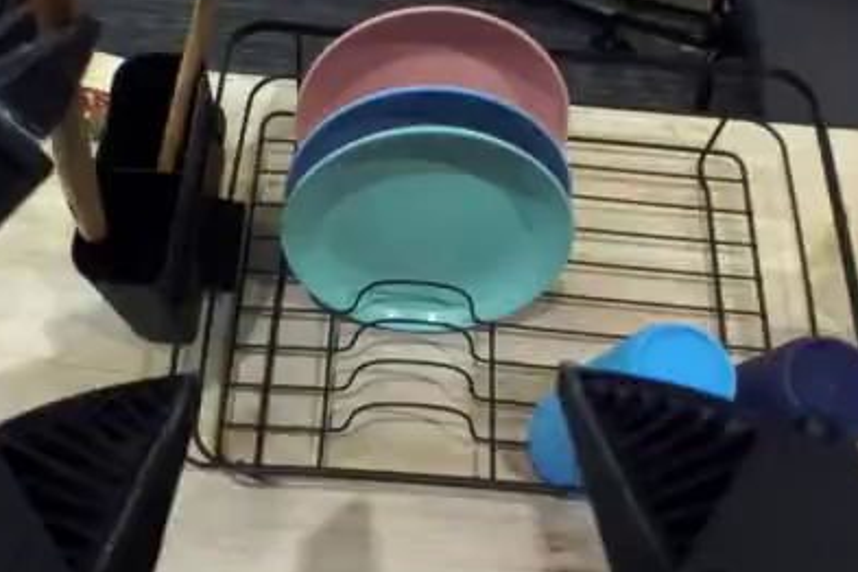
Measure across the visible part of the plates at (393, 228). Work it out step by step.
True size ≈ 17.3 cm
Opposite edges: (282, 228), (573, 228)
Apparent size = 573 − 282 = 291 px
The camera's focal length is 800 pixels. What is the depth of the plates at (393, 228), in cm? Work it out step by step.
Depth = focal length × true size ÷ apparent size = 800 × 17.3 ÷ 291 = 47.6 cm
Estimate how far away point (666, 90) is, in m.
1.722
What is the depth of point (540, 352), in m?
0.551
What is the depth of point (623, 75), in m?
1.732
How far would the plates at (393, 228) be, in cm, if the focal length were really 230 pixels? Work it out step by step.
Depth = focal length × true size ÷ apparent size = 230 × 17.3 ÷ 291 = 13.7 cm
